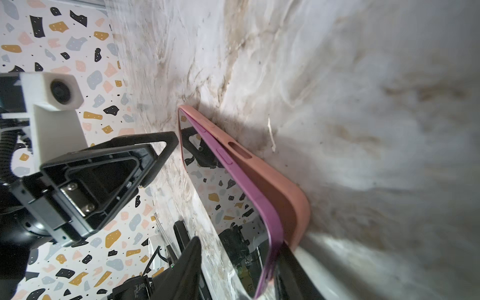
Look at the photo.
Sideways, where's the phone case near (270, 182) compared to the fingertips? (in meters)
Probably 0.018 m right.

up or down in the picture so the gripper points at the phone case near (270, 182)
Nudge it up.

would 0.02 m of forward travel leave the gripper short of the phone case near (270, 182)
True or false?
False

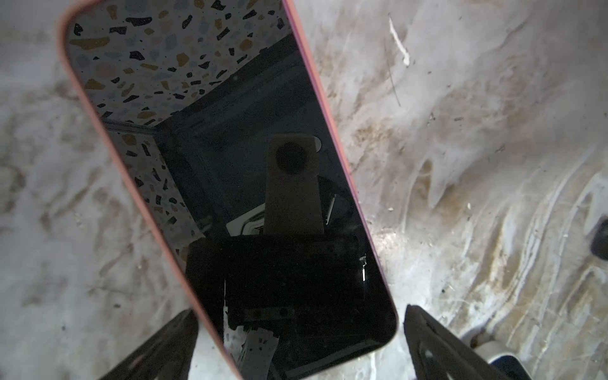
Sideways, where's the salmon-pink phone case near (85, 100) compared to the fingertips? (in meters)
Probably 0.074 m left.

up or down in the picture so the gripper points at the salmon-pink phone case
Nudge it up.

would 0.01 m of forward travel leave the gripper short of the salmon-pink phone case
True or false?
True

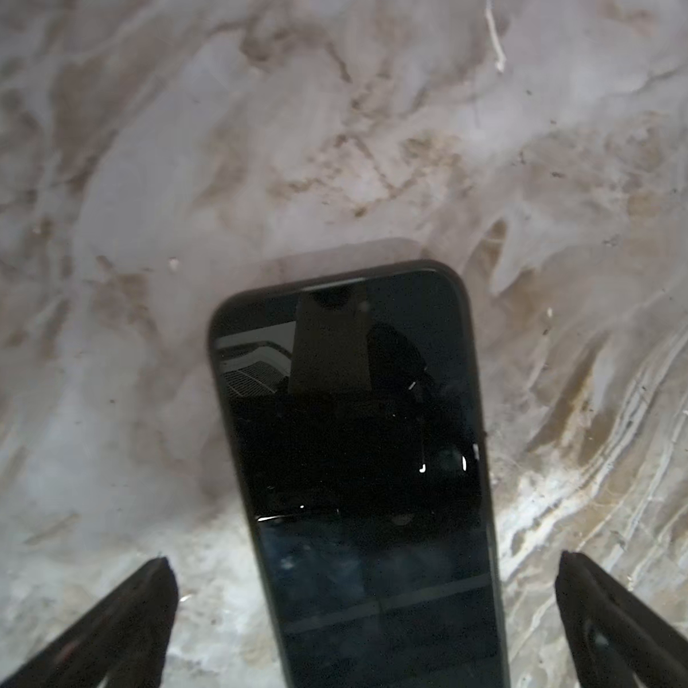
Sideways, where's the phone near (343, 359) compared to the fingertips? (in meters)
Probably 0.006 m left.

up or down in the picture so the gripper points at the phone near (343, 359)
Nudge it up.

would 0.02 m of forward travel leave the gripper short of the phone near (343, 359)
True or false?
True

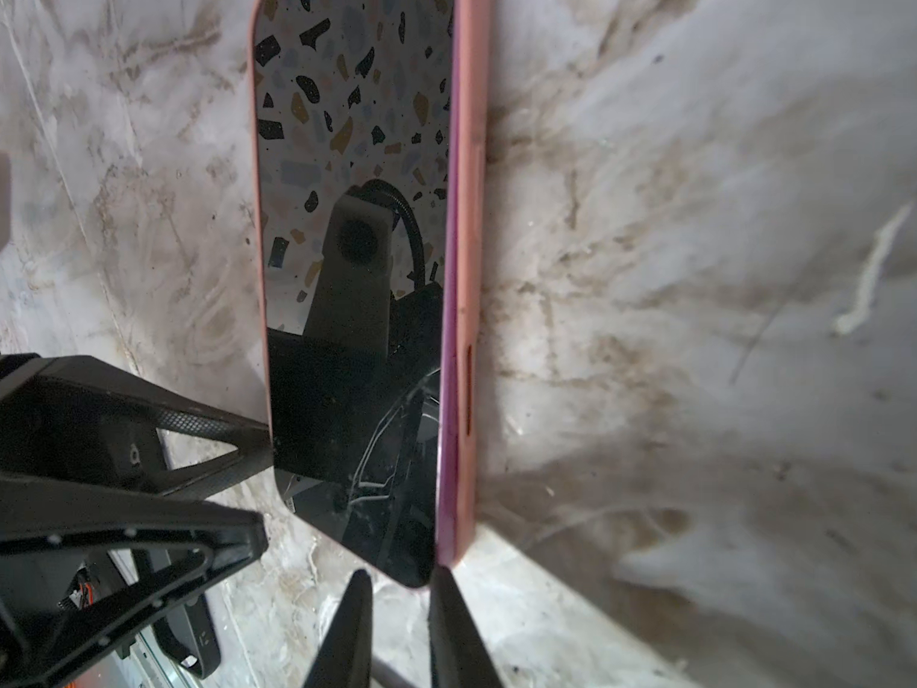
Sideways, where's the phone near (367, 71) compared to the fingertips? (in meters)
Probably 0.007 m left.

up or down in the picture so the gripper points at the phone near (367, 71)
Nudge it up.

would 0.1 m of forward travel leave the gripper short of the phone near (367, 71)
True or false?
False

